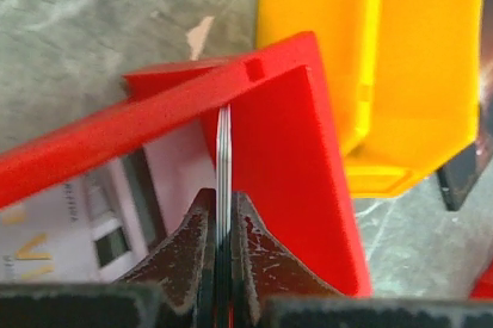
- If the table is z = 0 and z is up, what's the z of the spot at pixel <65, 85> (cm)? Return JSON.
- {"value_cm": 0.0}
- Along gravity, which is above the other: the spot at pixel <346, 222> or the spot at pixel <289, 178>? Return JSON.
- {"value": "spot at pixel <346, 222>"}
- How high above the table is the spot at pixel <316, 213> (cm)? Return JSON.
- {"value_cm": 6.6}
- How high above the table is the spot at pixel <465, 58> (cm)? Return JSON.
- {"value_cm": 7.4}
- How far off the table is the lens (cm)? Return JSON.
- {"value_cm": 18.7}
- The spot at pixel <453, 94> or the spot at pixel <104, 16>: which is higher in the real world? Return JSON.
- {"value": "spot at pixel <453, 94>"}
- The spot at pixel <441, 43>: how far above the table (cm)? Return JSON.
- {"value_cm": 6.0}
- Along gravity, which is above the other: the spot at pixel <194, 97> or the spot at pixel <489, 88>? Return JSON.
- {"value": "spot at pixel <194, 97>"}
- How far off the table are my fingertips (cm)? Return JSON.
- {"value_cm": 7.7}
